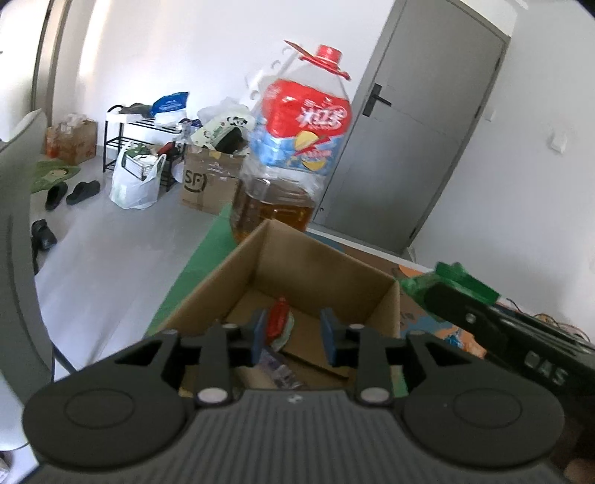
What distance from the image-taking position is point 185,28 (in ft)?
4.308

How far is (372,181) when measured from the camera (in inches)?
74.43

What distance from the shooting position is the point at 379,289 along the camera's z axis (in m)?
0.286

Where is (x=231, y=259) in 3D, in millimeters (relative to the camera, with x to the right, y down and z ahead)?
(-52, 9, 228)

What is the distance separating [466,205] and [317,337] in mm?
1678

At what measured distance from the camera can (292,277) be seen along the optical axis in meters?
0.315

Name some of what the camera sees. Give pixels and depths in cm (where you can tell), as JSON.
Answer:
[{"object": "open cardboard box", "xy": [222, 282], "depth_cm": 22.7}, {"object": "large clear bottle", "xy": [293, 148]}, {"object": "pale round packet", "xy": [285, 333], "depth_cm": 28.2}]

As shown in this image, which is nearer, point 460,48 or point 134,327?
point 134,327

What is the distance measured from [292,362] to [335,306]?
8.5 centimetres

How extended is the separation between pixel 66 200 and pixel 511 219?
8.626ft

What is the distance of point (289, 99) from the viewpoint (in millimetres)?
279

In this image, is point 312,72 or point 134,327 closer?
point 312,72

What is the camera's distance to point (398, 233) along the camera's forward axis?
2109 mm

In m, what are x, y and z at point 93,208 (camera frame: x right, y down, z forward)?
(-1.262, -0.249, 1.390)

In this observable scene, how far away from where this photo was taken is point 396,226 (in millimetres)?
2076

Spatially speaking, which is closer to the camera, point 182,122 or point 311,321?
point 311,321

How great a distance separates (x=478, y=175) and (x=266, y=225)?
1.740 m

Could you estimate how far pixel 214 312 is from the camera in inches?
9.18
